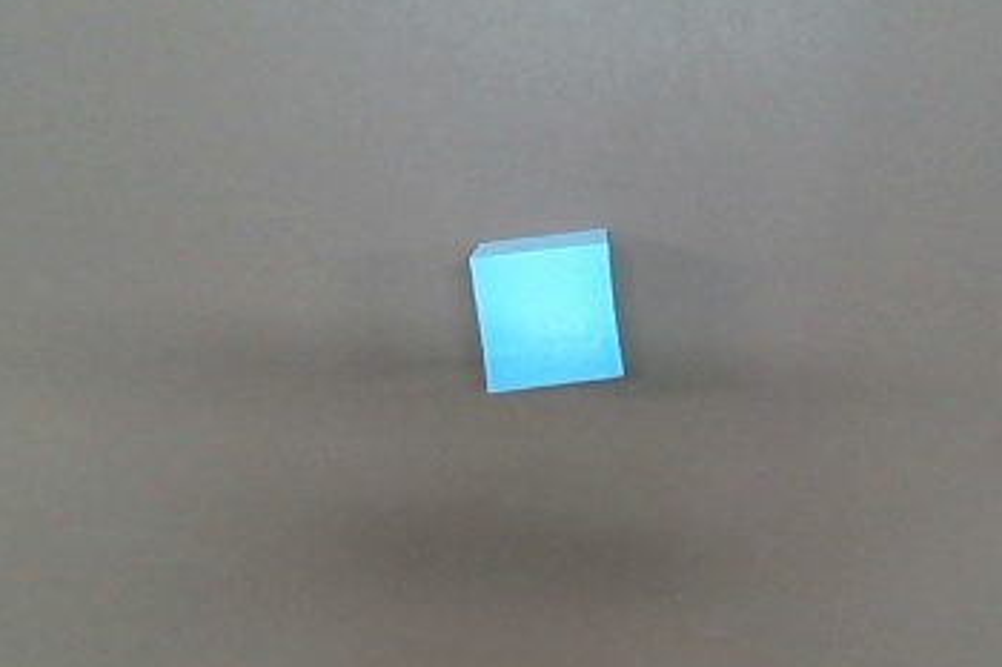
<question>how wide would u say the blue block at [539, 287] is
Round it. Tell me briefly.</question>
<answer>roughly 6 centimeters</answer>
